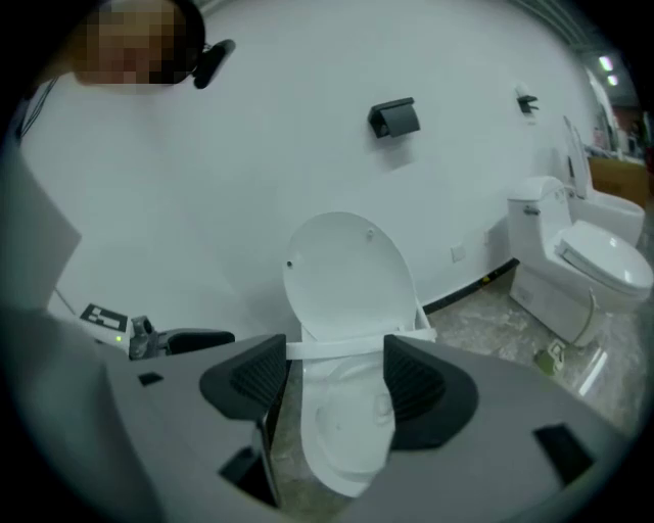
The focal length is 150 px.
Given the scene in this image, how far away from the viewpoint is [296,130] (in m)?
0.513

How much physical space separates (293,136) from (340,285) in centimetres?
61.3

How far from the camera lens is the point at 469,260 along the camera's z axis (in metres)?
0.712

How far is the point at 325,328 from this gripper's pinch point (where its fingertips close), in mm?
408

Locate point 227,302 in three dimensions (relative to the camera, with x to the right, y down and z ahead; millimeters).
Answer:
(-582, 242, 746)

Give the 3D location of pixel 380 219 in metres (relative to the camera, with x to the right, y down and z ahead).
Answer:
(0.215, -0.178, 0.653)

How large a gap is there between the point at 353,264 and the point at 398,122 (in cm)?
53.0

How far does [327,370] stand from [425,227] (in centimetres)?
71.1

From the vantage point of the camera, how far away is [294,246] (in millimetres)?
433

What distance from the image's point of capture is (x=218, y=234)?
2.305 ft

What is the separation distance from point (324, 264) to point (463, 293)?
95.2 centimetres

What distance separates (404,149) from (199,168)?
95.7 cm

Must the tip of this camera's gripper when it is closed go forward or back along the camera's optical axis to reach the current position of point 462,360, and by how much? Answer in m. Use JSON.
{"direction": "back", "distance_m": 0.064}

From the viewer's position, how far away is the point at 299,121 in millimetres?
496

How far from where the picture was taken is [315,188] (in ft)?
2.007

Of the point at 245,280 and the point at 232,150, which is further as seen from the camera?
the point at 245,280

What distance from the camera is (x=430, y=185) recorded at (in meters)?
0.580

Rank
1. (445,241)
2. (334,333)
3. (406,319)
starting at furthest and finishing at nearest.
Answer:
(445,241) > (334,333) > (406,319)

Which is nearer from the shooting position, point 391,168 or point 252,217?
point 391,168

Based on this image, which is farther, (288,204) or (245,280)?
(245,280)

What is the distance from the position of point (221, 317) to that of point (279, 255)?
1.487 ft

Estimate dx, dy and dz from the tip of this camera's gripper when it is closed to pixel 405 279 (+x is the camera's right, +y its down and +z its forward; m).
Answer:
(0.193, -0.002, 0.262)

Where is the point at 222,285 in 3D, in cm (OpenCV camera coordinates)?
(-61.9, 14.7, 75.8)

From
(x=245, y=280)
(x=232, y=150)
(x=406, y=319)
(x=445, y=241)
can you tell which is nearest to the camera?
(x=406, y=319)

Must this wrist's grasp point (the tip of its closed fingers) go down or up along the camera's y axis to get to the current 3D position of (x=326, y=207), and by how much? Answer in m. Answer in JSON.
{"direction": "up", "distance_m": 0.275}

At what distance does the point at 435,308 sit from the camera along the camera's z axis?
32.95 inches

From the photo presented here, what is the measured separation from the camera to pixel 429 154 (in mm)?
527
